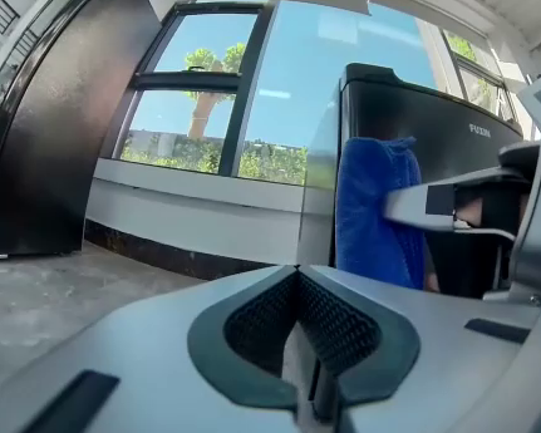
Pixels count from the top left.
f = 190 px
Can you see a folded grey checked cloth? No
Is it more than 40 cm from the camera to the point at (x=240, y=77)? Yes
Point to the cloth. (x=379, y=212)
Locate a fridge and estimate the distance from the camera (centimeters). (x=422, y=127), 17 cm
Could you work out the distance between the point at (x=182, y=63) and the point at (x=326, y=34)? A rough figure will do. roughly 129 cm
